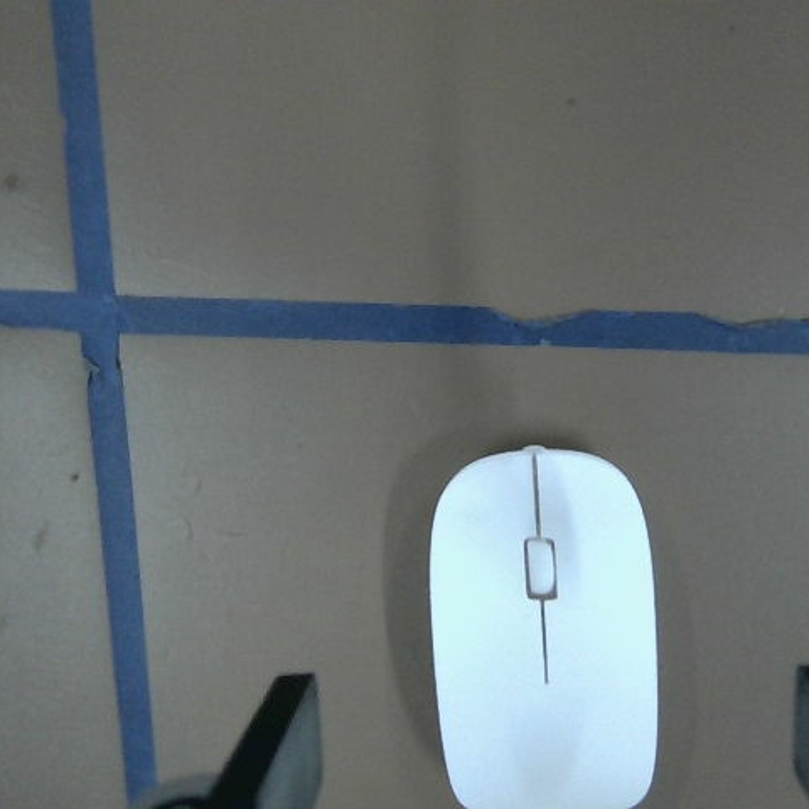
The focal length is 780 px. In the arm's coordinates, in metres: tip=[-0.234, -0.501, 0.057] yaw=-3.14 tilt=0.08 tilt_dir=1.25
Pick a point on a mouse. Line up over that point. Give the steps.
Mouse: at (541, 624)
Spot straight below the gripper: (544, 607)
Gap right in the picture ≈ -0.001 m
Gap up in the picture ≈ -0.005 m
Picture right, in the arm's axes = (cos(yaw), sin(yaw)) = (cos(-3.14), sin(-3.14)) = (-1.000, -0.002)
Picture up, in the arm's axes = (-sin(yaw), cos(yaw)) = (0.002, -1.000)
Move = gap right × picture right + gap up × picture up = -0.001 × (-1.000, -0.002) + (-0.005) × (0.002, -1.000) = (0.001, 0.005) m
Goal = tip + move = (-0.234, -0.501) + (0.001, 0.005) = (-0.233, -0.496) m
Distance to move = √(0.001² + 0.005²) = 0.005 m
Lined up already (within 0.02 m)? 0.005 < 0.02, so yes
